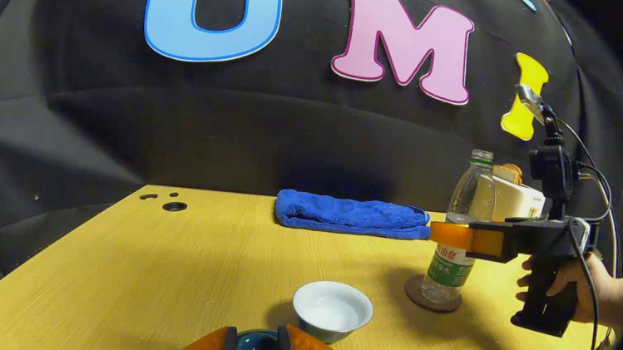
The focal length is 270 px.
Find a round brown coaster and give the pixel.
(413, 289)
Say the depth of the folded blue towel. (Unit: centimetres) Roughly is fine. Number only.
59
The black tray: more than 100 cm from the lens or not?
Not in the image.
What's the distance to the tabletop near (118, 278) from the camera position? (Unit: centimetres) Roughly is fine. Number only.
26
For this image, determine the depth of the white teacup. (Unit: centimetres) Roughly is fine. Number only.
25
